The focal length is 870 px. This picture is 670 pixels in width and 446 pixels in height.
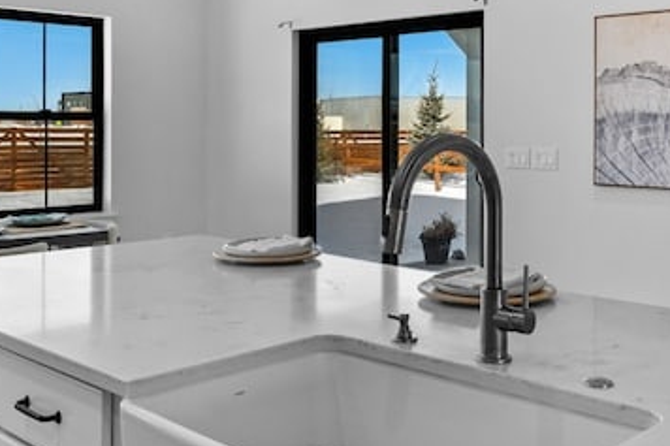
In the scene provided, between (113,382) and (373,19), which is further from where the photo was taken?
(373,19)

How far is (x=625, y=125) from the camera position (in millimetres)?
4021

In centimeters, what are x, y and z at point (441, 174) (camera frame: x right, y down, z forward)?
(62, -29, 505)

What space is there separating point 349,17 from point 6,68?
84.5 inches

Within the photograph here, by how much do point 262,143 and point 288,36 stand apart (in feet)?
2.48

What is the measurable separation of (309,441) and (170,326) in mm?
341

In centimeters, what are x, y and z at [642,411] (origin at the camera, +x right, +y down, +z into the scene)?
(40, 25, 112)

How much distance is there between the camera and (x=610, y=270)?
4156 millimetres

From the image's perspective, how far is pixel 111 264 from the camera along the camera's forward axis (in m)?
2.41

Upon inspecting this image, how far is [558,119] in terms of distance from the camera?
4333 mm

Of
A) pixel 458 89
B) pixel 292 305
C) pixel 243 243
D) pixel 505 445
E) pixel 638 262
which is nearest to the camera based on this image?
pixel 505 445

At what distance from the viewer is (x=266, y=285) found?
206cm

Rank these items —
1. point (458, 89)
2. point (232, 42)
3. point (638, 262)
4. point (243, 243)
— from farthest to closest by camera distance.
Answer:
point (232, 42)
point (458, 89)
point (638, 262)
point (243, 243)

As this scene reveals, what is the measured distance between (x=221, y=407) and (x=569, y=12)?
3406 mm

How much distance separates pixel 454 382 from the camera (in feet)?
4.48

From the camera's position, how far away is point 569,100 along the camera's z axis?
4280mm

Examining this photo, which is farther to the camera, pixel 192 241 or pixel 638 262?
pixel 638 262

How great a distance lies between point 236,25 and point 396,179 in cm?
514

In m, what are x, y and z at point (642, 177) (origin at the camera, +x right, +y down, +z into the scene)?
(1.43, -0.21, 3.98)

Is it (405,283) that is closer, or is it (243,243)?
(405,283)

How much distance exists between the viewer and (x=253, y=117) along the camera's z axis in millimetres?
6085

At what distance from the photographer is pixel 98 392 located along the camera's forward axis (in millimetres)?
1390

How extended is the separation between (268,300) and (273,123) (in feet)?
13.6
